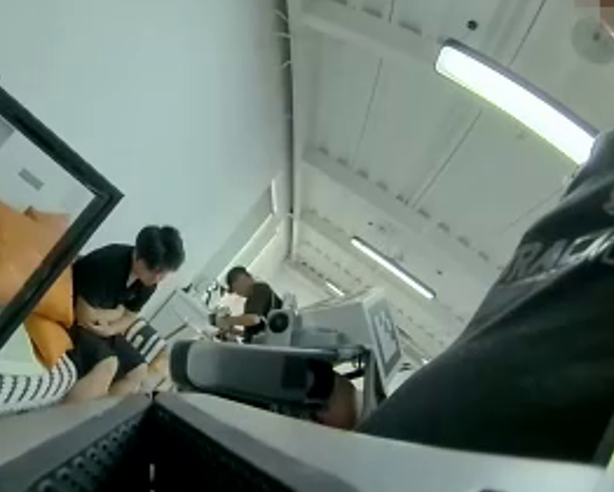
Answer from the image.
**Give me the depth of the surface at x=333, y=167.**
406.4 cm.

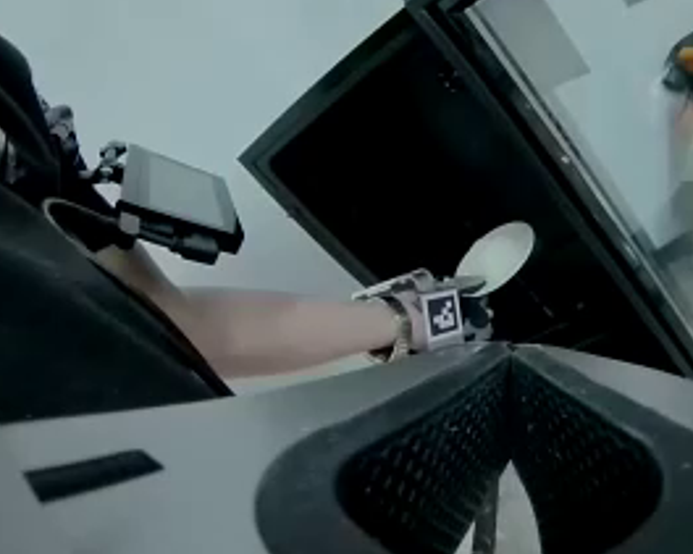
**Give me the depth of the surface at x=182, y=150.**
98.8 cm.

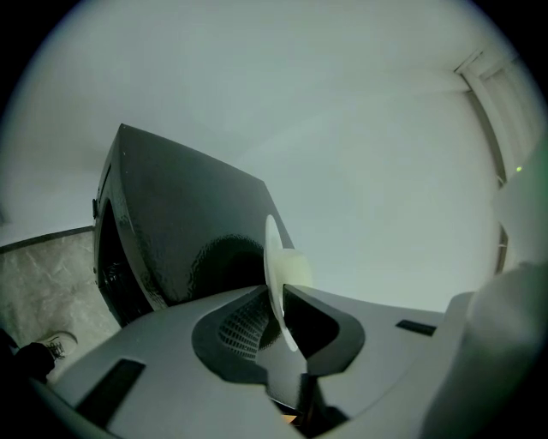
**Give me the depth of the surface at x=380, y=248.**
49.0 cm.

